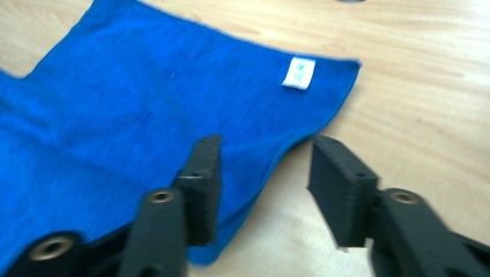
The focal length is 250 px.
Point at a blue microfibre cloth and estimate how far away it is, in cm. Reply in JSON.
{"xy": [147, 83], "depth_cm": 22.4}
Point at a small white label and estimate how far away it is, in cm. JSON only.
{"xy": [302, 66], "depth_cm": 21.5}
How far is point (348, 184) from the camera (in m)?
0.070
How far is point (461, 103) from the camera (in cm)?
18.7
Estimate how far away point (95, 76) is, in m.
0.238
